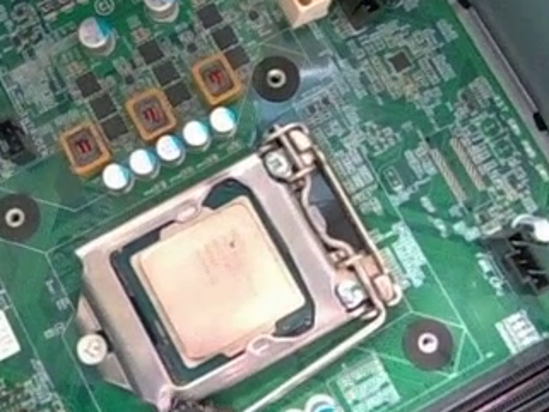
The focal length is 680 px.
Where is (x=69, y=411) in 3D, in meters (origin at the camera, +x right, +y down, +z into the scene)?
(-0.050, 0.050, 0.162)

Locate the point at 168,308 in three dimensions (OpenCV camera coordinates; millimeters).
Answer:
(-25, 24, 161)

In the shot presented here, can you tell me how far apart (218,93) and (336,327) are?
64 mm

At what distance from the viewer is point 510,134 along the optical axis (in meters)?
0.18

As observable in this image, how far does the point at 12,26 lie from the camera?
16.8cm

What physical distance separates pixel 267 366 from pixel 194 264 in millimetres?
31

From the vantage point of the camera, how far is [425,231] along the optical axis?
177 mm

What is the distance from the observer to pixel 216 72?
0.549 feet

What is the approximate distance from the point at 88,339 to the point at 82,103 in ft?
0.19

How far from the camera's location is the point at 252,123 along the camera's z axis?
172 mm

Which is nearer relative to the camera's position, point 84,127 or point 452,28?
point 84,127

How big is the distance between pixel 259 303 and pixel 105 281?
37mm

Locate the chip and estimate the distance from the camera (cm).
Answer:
[214,281], 16.3 cm

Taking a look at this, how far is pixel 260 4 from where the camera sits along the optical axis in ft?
0.58

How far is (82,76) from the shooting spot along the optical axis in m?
0.17

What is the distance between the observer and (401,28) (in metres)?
0.18
